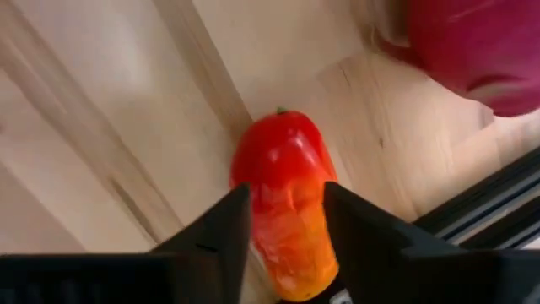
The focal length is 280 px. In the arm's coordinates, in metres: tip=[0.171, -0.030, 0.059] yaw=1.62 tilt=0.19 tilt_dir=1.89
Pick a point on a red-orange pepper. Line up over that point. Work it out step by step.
Red-orange pepper: at (283, 203)
Spot straight below the gripper: (283, 179)
Error right in the picture ≈ -0.001 m
Error up in the picture ≈ -0.012 m
Picture right, in the arm's axes = (cos(yaw), sin(yaw)) = (cos(1.62), sin(1.62)) = (-0.049, 0.999)
Picture up, in the arm's axes = (-sin(yaw), cos(yaw)) = (-0.999, -0.049)
Move = error right × picture right + error up × picture up = -0.001 × (-0.049, 0.999) + (-0.012) × (-0.999, -0.049) = (0.012, 0.000) m
Goal = tip + move = (0.171, -0.030) + (0.012, 0.000) = (0.183, -0.030) m
Distance to move = √(0.012² + 0.000²) = 0.012 m
Already lined up (within 0.02 m)? 0.012 < 0.02, so yes
